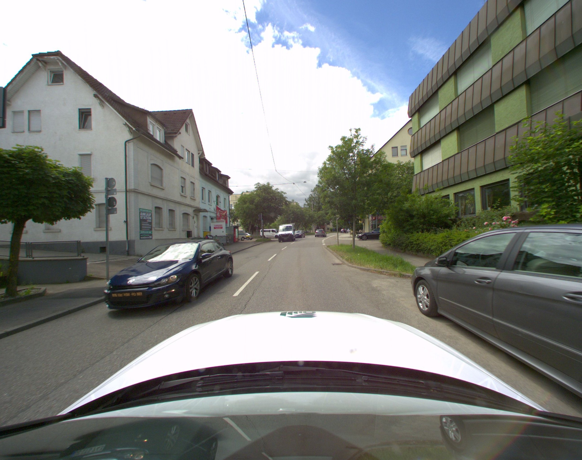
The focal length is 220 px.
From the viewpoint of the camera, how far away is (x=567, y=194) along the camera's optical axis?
190 inches

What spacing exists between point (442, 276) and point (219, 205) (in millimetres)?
28398

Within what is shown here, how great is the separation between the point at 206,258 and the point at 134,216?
10739 mm

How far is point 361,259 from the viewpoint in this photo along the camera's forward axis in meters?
9.05

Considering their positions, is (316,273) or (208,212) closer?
(316,273)

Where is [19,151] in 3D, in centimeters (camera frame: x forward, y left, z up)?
(541, 685, 190)

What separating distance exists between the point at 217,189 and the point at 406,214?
75.1 ft

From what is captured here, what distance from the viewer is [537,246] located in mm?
2326

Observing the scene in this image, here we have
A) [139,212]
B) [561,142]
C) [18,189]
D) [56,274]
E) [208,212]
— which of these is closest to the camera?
[561,142]

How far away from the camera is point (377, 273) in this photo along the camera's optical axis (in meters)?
7.31

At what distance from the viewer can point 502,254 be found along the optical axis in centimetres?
244

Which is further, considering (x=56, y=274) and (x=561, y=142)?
(x=56, y=274)

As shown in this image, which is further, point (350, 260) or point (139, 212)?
point (139, 212)

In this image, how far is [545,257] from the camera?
234 cm

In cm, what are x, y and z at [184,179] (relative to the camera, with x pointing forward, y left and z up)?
(1964, 993, 442)

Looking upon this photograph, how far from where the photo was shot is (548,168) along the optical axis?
5094 mm

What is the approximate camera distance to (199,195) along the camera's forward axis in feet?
74.4

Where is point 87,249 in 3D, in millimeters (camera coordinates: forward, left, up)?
(13364, 12740, -1253)

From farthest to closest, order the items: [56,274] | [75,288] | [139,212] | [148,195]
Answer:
[148,195], [139,212], [56,274], [75,288]

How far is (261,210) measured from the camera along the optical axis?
33.5 m

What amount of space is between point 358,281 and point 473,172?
8.80 m

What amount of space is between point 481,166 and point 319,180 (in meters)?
7.90

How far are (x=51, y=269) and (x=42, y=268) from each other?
355 mm
